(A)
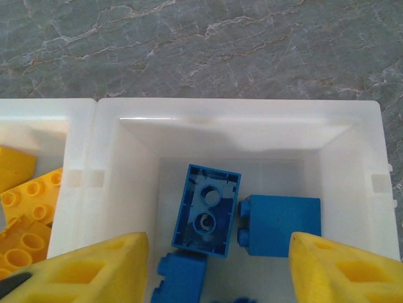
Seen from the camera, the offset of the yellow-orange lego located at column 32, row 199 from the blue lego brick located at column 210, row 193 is 11.5 cm to the left, 0.5 cm down and 0.9 cm forward.
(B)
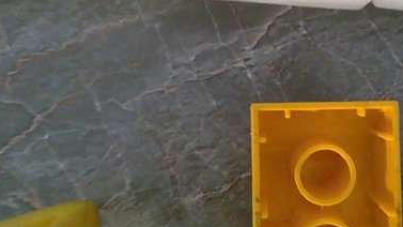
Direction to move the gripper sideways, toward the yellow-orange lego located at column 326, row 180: right.
